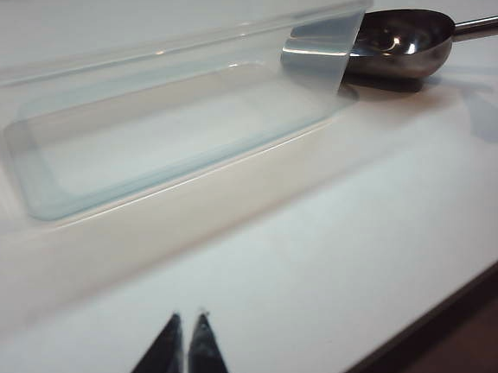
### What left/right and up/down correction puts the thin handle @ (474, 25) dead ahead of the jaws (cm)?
right by 25.2, up by 1.8

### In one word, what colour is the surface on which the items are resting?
White

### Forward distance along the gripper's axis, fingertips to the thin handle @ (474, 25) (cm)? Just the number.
35.4

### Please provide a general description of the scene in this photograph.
A clear plastic container rests on a pale, smooth surface, with a shiny metal scoop near its far end. The dark tips of a gripper are visible at the bottom edge of the image. The edge of the surface gives way to a dark area in the lower right corner.

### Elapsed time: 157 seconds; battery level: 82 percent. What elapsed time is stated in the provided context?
157 seconds

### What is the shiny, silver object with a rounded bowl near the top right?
A metal scoop

